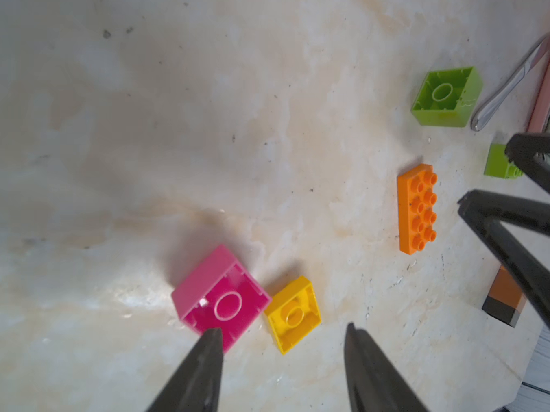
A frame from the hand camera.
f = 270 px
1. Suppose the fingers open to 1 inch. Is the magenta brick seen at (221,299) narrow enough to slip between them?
No.
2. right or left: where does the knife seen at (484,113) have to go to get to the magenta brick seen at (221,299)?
left
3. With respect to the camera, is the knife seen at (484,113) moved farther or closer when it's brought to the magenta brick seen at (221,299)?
closer
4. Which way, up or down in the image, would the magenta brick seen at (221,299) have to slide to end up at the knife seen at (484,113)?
up
